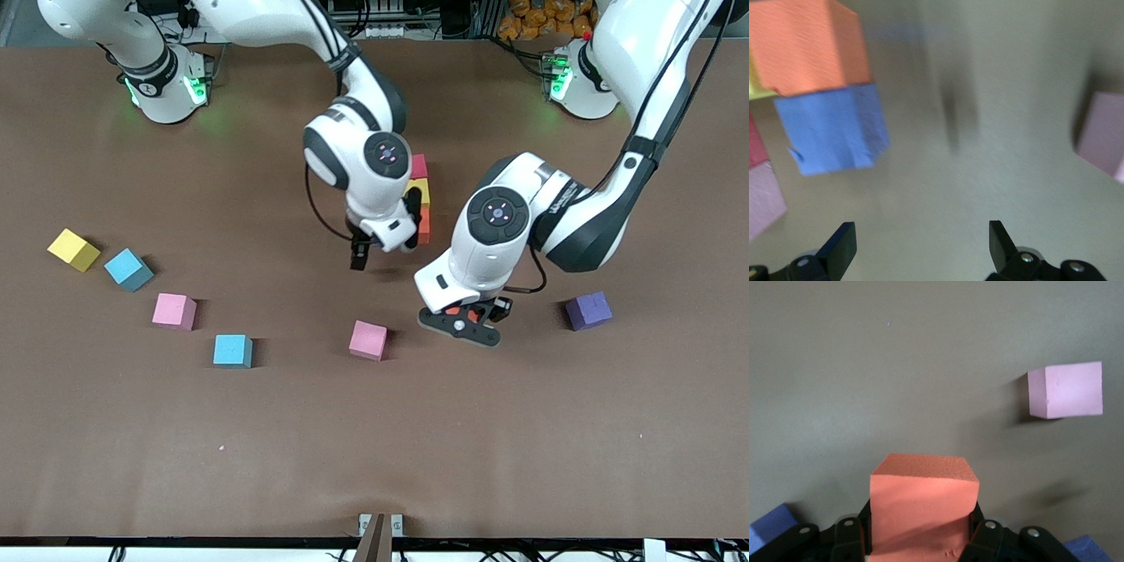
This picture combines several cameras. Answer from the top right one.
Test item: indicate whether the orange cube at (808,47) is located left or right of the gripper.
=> left
